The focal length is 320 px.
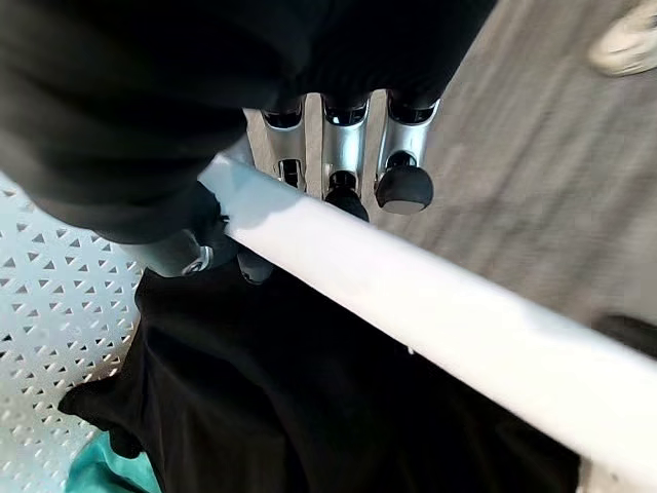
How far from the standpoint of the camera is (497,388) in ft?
0.28

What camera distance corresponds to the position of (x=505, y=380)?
0.275ft

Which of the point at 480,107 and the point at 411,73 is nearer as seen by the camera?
the point at 411,73

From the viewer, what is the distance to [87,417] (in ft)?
0.83

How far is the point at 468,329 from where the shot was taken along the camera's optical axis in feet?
0.28

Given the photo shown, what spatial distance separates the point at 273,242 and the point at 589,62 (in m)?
0.87

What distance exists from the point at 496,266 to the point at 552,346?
726 millimetres

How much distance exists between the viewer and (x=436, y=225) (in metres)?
0.82

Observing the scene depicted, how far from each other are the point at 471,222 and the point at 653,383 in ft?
2.48

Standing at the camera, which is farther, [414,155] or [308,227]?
[414,155]

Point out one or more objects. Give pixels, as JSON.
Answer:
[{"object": "black cloth", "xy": [308, 410]}]

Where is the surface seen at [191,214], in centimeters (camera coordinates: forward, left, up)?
(9.1, 3.4, 1.3)

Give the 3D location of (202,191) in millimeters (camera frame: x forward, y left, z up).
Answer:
(100, 34, 22)

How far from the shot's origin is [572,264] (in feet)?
2.06

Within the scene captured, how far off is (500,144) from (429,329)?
80.1 cm

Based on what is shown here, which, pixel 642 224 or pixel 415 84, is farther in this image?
pixel 642 224

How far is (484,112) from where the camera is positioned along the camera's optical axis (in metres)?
0.76

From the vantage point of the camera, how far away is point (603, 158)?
0.61m
